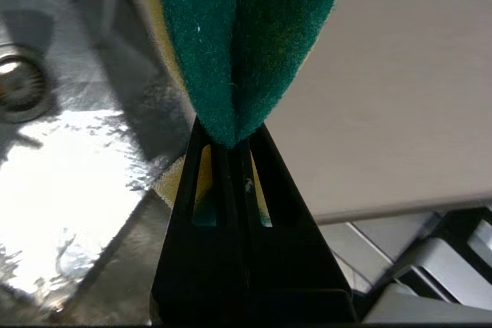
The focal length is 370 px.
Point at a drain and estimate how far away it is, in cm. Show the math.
Position in the image: (12, 81)
Edge pixels: (1, 46), (24, 120)
Size in pixels = sqrt((24 - 1)**2 + (120 - 46)**2) = 77 px
Actual size ~ 11.4 cm
Depth = focal length * actual size / size in pixels = 370 * 11.4 / 77 = 54.8 cm
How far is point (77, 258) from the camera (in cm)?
57.1
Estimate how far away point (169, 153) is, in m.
0.621
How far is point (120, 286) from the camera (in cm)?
56.7
